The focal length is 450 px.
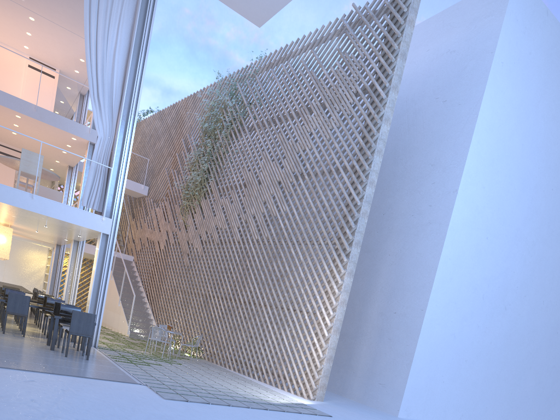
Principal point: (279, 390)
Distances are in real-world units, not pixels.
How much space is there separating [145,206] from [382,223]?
515 centimetres

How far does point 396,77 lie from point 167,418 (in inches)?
162

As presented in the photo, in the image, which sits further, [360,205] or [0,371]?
[360,205]

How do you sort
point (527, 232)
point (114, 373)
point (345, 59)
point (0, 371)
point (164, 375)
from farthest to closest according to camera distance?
point (527, 232) → point (345, 59) → point (164, 375) → point (114, 373) → point (0, 371)

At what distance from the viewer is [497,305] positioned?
557cm

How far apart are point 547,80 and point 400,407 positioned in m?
4.07

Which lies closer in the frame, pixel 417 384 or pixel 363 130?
pixel 363 130

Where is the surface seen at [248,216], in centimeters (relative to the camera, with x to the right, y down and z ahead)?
(-42, -229, 591)

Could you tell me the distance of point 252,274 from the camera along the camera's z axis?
5.73 metres

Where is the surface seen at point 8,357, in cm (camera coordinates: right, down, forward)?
(-201, -25, 333)

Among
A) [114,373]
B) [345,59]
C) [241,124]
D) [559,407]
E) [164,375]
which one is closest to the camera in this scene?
[114,373]

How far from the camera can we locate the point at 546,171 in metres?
5.46

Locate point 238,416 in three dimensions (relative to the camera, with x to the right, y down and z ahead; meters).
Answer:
(-0.29, 0.18, 3.16)

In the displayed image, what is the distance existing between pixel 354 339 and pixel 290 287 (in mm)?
1160

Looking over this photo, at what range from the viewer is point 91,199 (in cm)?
477

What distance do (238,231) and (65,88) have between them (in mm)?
4382

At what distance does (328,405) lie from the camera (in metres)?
4.73

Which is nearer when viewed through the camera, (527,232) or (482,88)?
(482,88)

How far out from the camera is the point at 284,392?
4.96 metres

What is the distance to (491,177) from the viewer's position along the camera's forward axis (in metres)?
4.96

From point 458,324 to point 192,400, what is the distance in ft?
11.3

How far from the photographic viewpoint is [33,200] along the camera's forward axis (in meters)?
4.40

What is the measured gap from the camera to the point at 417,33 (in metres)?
5.46
